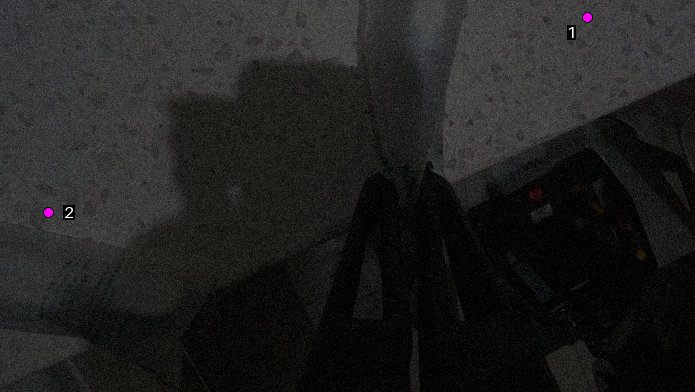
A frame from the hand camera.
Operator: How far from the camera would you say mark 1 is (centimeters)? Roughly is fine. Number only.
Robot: 13
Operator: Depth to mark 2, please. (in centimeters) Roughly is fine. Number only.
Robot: 13
